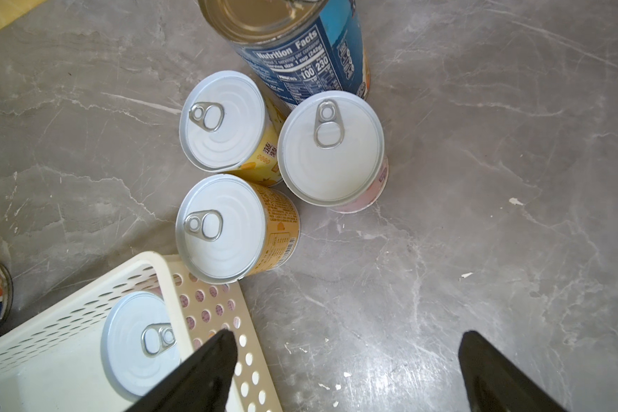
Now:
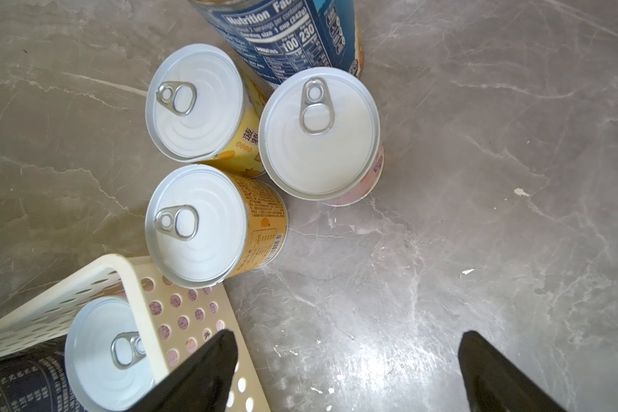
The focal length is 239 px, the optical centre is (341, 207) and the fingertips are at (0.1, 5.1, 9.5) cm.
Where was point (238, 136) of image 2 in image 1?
[259, 150]
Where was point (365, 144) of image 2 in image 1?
[371, 157]
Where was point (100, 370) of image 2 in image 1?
[130, 357]
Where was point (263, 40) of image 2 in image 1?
[285, 70]
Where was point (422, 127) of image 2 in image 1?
[423, 141]
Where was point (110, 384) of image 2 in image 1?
[138, 371]
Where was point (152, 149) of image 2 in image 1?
[179, 161]
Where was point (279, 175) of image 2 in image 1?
[294, 184]
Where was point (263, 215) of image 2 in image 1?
[279, 219]
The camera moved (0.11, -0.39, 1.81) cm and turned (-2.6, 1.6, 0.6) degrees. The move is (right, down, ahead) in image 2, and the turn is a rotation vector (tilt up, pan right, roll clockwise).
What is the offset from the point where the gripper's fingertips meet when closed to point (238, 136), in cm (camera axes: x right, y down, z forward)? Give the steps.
Same point in image 1: (259, 150)
Lens distortion: small
With the camera's turn undone = (259, 150) rotated by (2.6, -1.6, -0.6) degrees = (250, 139)
Shift in x = 250 - 238 = 12 px
Pixels from centre = 250 - 341 = -91 px
Depth = (focal length * move right - pixels from centre * move ahead) / shift = (239 * 0.11 - (-91) * 1.81) / 12 = (26.29 - (-164.71)) / 12 = 191 / 12 = 15.9 cm
Right of the camera: about -6.9 cm
Down from the camera: about -4.4 cm
From the fingertips = (right, down, depth) - fingertips = (-6.9, -4.4, 15.9) - (0.1, 5.1, 9.5) = (-7.0, -9.5, 6.4) cm
Between the fingers? no
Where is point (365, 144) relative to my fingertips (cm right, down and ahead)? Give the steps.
Same point in image 1: (371, 157)
Lens distortion: small
With the camera's turn undone = (371, 157) rotated by (2.6, -1.6, -0.6) degrees = (364, 145)
Shift in x = 364 - 365 = -1 px, too small to triangulate
Estimated depth: about 14.2 cm
Right of the camera: about 1.4 cm
Down from the camera: about -3.5 cm
From the fingertips = (right, down, depth) - fingertips = (1.4, -3.5, 14.2) - (0.1, 5.1, 9.5) = (1.3, -8.6, 4.7) cm
Between the fingers? no
